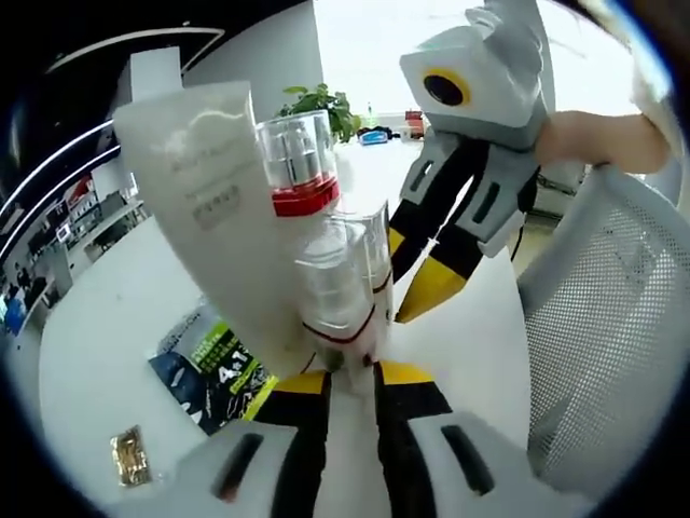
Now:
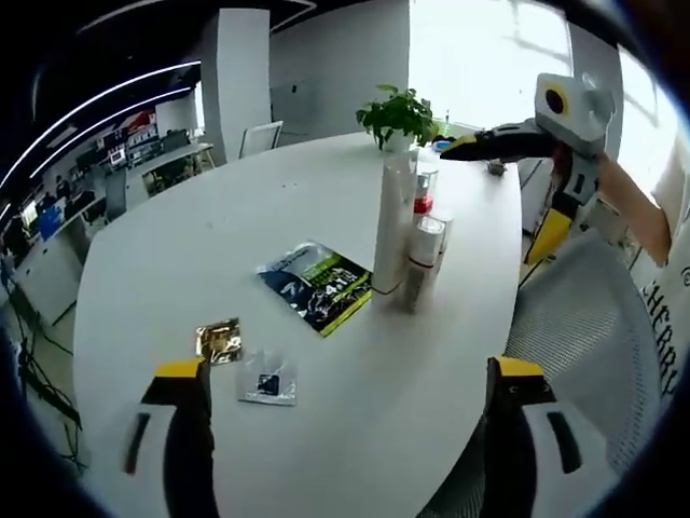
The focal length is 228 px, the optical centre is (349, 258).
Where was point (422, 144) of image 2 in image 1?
[345, 140]
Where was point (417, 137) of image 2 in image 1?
[339, 134]
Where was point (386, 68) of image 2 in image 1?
[300, 78]
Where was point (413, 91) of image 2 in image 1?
[324, 86]
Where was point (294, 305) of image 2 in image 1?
[187, 406]
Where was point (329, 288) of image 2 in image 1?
[222, 373]
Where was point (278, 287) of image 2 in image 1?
[169, 378]
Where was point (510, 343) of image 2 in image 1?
[532, 373]
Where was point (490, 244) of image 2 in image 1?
hidden
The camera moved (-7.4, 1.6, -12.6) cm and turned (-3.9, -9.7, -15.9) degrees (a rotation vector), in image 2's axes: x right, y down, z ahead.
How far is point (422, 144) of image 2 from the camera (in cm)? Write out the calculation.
In image 1: (345, 140)
Lens distortion: too large to triangulate
Estimated depth ≈ 96.3 cm
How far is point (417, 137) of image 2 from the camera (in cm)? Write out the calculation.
In image 1: (339, 134)
Lens distortion: too large to triangulate
Estimated depth ≈ 94.1 cm
